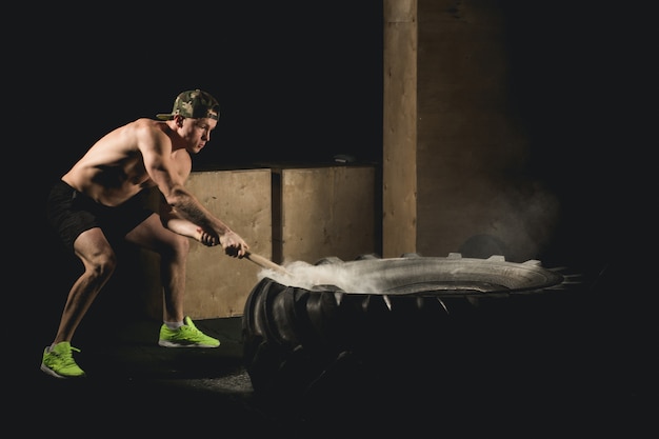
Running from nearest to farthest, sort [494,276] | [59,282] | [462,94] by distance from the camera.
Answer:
[494,276]
[462,94]
[59,282]

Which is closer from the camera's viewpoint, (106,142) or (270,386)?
(270,386)

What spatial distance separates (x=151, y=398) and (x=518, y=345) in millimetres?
1766

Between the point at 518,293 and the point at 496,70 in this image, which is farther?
the point at 496,70

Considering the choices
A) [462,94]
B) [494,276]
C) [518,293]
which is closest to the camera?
[518,293]

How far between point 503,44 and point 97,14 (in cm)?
268

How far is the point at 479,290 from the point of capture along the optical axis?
5.26 m

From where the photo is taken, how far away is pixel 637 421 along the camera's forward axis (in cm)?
463

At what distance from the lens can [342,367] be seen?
14.5 feet

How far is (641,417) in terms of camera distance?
4.68 m

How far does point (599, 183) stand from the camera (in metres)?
6.55

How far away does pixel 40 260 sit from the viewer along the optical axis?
8070 millimetres

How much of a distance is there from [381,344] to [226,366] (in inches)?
63.1

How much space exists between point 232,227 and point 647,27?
8.49 feet

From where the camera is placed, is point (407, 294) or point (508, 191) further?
point (508, 191)

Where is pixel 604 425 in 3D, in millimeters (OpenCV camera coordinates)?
(1053, 789, 4547)

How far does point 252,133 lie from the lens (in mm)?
8352

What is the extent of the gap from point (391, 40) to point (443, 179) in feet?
2.84

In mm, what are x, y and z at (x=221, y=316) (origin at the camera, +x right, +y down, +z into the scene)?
(-636, 571, 7008)

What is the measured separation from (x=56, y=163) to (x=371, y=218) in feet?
7.12

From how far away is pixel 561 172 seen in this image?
660cm

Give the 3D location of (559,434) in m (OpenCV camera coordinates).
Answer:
(0.86, 0.80, 4.44)

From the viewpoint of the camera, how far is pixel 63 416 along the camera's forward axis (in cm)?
501
